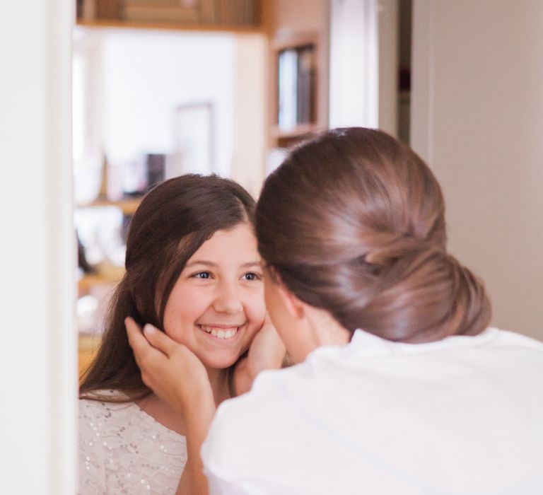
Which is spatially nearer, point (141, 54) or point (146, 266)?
point (146, 266)

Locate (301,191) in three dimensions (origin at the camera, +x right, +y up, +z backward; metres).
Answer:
(0.03, 0.06, -0.84)

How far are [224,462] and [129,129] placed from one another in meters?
6.01

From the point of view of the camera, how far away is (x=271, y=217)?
871 millimetres

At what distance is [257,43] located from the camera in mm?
4781

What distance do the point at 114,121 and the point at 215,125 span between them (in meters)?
0.99

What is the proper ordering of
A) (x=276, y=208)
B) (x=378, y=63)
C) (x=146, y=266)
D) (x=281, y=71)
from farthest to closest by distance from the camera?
(x=281, y=71), (x=378, y=63), (x=146, y=266), (x=276, y=208)

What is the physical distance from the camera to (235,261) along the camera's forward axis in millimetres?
1247

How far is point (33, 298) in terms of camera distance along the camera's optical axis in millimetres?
511

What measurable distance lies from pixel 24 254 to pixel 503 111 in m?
1.38

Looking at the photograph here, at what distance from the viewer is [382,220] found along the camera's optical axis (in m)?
0.82

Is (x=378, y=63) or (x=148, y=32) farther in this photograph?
(x=148, y=32)

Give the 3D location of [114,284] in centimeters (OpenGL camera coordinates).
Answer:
(-28, -7, -145)

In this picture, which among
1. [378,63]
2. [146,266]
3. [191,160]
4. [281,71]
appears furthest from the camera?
[191,160]

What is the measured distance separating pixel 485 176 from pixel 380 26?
664 mm

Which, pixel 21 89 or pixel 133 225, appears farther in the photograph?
pixel 133 225

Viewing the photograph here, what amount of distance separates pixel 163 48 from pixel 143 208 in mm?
5287

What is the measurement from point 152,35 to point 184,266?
360 cm

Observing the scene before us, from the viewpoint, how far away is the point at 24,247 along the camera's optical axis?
0.51 meters

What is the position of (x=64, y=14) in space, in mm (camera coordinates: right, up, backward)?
(-130, 146, -516)

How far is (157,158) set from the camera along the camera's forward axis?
502 centimetres

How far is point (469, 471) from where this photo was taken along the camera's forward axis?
0.71 m

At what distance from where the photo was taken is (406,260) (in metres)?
0.81
